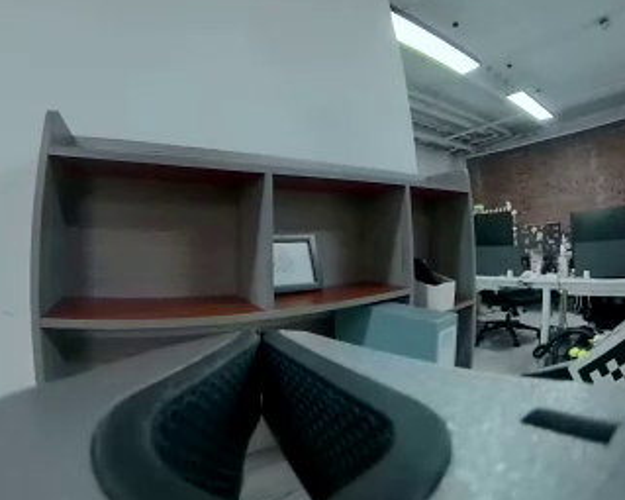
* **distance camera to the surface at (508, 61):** 255.3 centimetres
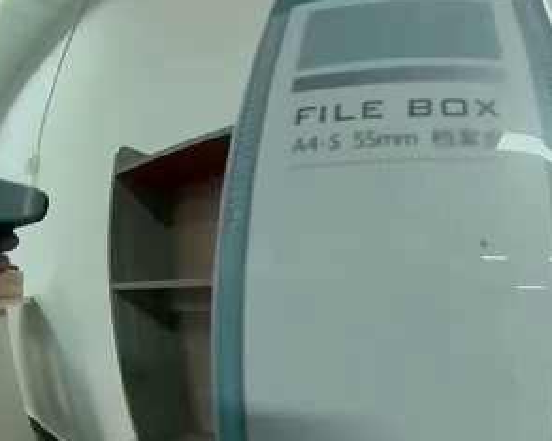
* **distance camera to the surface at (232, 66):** 66.3 centimetres
